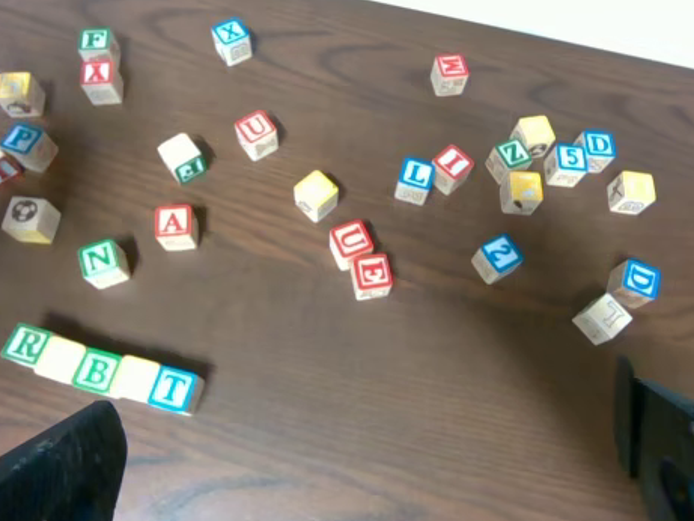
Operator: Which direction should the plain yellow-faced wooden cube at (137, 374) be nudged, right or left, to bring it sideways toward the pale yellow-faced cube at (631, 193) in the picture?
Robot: Right
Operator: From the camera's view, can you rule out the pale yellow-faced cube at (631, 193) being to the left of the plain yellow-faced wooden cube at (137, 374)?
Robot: Yes
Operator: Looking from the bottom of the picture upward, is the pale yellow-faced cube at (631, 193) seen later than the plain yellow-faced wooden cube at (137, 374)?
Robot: Yes
